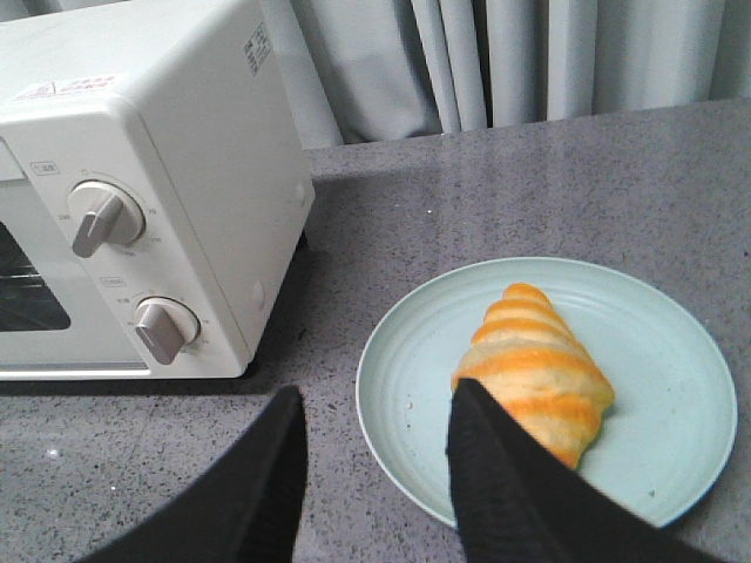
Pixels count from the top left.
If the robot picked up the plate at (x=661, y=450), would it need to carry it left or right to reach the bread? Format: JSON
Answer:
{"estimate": "left"}
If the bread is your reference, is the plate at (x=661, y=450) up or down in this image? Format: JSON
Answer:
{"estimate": "down"}
